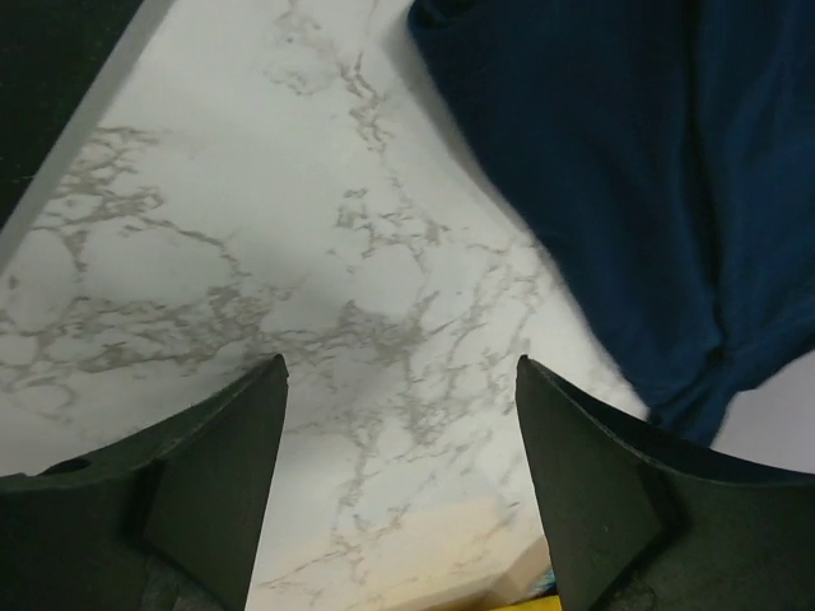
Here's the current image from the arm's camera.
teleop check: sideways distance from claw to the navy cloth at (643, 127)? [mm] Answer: right by 85 mm
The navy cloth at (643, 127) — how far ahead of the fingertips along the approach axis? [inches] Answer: around 3.0 in
